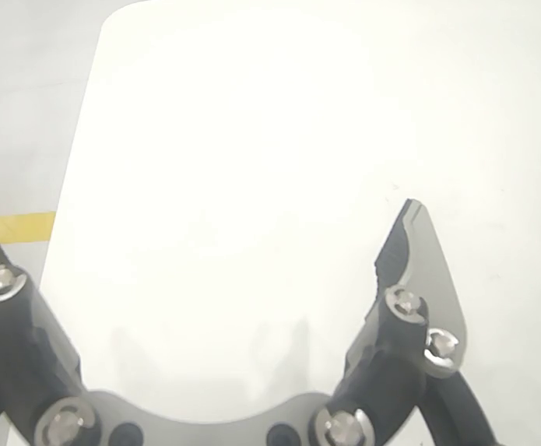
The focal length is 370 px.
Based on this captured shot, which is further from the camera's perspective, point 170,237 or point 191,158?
point 191,158

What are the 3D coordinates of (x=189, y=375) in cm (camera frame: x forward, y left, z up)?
(26.3, 5.6, -10.6)

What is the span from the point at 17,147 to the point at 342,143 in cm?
133.2

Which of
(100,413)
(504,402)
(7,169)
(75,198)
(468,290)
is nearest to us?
(100,413)

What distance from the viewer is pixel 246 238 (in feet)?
1.02

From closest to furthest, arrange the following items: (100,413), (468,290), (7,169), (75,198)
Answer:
(100,413), (468,290), (75,198), (7,169)

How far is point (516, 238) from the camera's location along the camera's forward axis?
0.30 m

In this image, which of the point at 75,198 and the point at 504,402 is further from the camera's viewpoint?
the point at 75,198

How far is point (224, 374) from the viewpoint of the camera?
0.26m

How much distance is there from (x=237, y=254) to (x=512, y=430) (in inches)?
8.04

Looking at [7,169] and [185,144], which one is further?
[7,169]

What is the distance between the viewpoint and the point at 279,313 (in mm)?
282

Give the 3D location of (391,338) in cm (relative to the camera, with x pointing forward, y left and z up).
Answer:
(8.4, -2.5, -2.4)

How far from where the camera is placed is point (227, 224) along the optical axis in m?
0.32

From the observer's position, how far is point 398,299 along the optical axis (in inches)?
3.65

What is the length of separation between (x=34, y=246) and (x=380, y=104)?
1045mm

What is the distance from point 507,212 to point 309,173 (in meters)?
0.15

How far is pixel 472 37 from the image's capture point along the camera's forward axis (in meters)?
0.42

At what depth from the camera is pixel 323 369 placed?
26.4 centimetres

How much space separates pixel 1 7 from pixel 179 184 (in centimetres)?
228.1

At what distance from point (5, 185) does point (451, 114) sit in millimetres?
1323

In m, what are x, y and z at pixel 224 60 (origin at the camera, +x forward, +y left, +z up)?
(0.417, 0.052, 0.190)

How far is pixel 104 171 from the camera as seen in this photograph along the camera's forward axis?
0.35 meters
